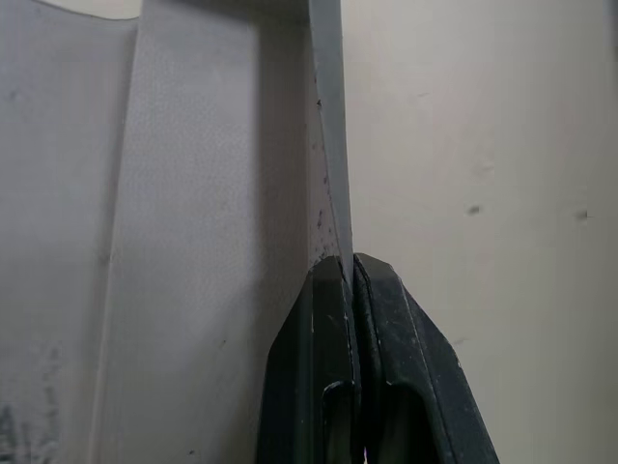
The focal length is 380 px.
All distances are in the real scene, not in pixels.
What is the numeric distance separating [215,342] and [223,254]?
23mm

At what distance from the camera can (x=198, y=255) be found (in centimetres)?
10.3

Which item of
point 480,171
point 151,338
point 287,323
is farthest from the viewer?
point 480,171

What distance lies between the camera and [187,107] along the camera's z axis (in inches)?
4.60

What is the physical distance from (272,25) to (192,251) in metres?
0.081

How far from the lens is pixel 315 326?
0.066 m

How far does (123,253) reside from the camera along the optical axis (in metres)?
0.101

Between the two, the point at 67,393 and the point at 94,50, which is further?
the point at 94,50

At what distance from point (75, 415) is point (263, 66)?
4.34 inches

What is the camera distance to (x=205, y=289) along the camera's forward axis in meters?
0.100

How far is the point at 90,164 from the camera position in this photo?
0.359ft

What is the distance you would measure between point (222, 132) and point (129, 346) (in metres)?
0.065

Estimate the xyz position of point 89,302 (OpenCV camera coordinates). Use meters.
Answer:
(-0.056, 0.017, 0.096)

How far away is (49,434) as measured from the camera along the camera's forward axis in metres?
0.086

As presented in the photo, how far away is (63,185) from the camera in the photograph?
107mm

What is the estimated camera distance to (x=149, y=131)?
0.113 m

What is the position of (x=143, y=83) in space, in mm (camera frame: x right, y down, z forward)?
(-52, -47, 118)

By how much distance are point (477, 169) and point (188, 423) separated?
116mm

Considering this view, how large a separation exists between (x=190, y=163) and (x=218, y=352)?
5.4cm

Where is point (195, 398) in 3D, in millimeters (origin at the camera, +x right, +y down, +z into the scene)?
(-27, 39, 90)

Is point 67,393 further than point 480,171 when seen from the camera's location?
No

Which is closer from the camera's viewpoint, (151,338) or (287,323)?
(287,323)

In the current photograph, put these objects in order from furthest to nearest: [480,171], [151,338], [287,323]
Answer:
[480,171] > [151,338] > [287,323]
